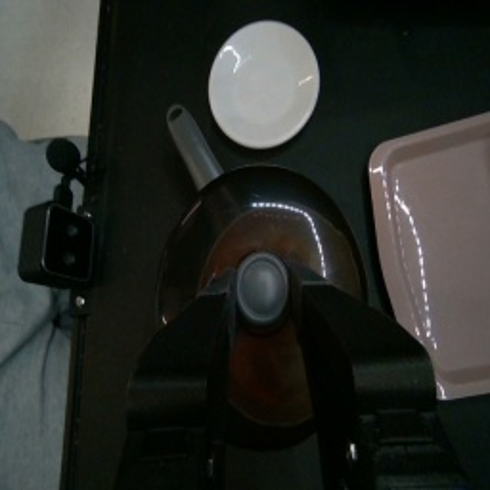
Checking: how far is the handle at pixel x=192, y=146 from my camera right now?
Answer: about 24.9 cm
Width across the white plate at pixel x=267, y=83, please.
Answer: about 10.5 cm
The handle at pixel x=192, y=146 from the white plate at pixel x=267, y=83, distance?
Answer: about 9.4 cm
